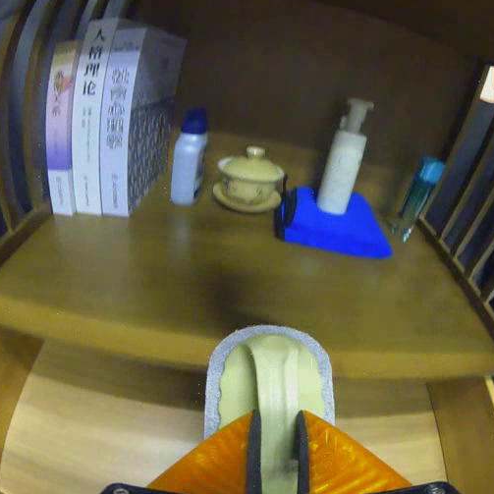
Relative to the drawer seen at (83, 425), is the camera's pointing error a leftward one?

No

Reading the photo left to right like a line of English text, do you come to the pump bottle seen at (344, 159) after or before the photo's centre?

After

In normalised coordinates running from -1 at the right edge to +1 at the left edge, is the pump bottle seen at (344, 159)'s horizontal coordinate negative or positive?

Negative

